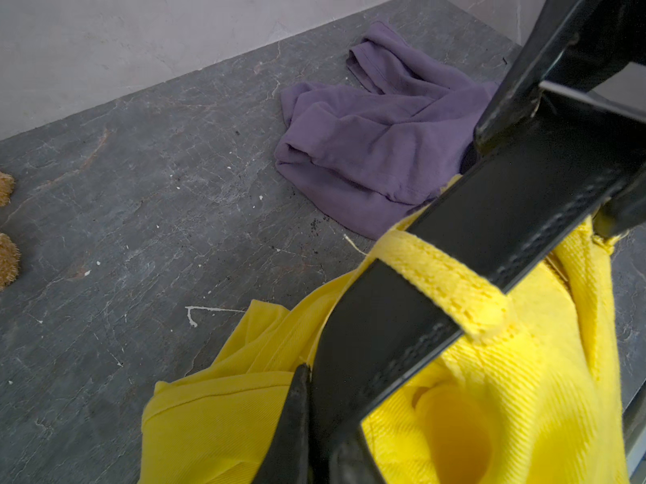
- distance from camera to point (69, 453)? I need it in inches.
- 9.6 in
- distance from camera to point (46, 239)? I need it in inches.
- 12.8 in
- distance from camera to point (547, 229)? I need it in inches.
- 2.6 in
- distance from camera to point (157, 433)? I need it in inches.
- 7.8 in
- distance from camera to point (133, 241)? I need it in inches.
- 13.0 in
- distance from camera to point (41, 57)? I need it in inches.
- 14.2 in
